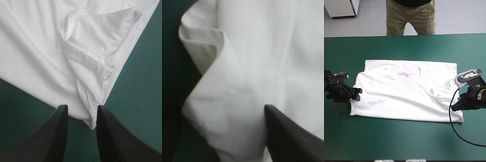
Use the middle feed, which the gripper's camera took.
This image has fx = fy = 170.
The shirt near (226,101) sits 0.10 m from the camera.
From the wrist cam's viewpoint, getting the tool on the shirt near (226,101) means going up.
